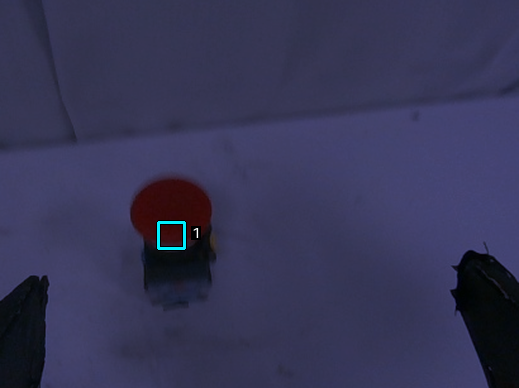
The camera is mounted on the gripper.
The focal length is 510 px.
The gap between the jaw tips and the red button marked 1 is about 13.0 centimeters.
